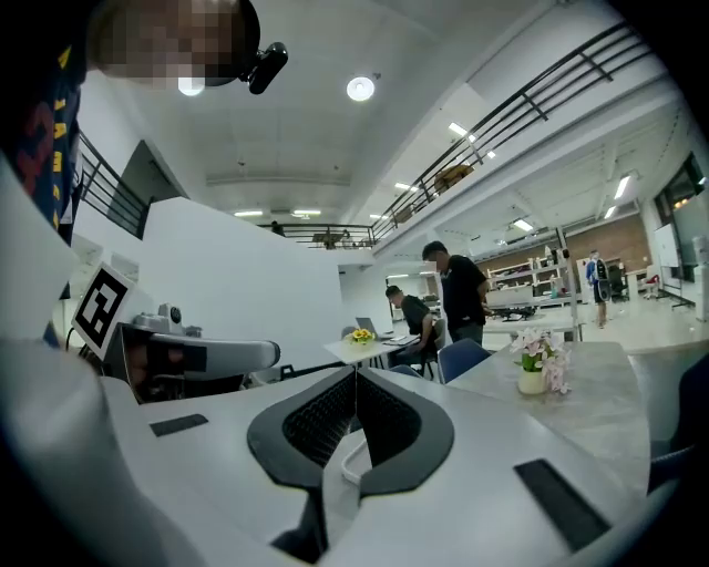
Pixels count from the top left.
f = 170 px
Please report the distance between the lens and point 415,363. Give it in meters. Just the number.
1.554

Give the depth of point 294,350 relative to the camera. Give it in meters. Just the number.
2.140

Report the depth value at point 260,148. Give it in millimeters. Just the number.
3250

